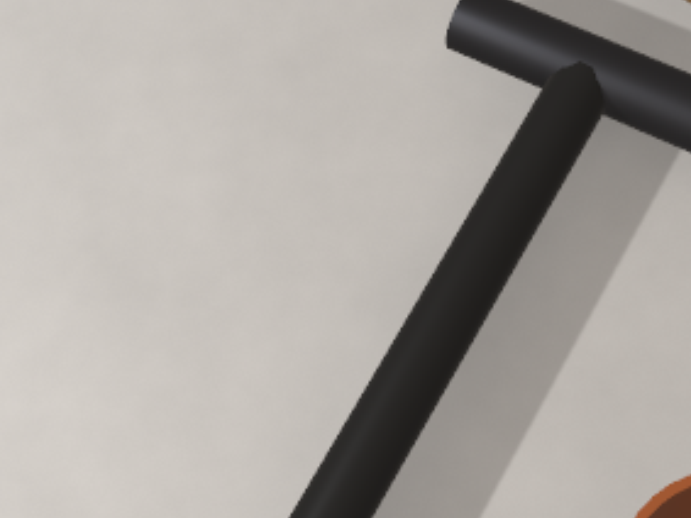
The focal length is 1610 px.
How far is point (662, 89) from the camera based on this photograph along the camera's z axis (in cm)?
59.9

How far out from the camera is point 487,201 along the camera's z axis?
587mm

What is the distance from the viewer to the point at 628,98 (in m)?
0.603

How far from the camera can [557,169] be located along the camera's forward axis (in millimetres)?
594

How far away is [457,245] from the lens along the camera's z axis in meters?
0.581

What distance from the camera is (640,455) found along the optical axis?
56.9 centimetres

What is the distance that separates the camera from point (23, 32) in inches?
26.03
